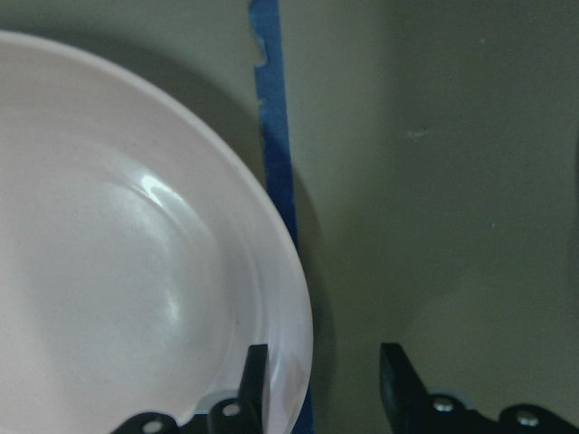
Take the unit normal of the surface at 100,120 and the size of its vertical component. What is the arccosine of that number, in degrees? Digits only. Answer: 19
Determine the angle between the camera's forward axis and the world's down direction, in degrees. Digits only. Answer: 18
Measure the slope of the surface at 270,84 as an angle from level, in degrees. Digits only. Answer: 1
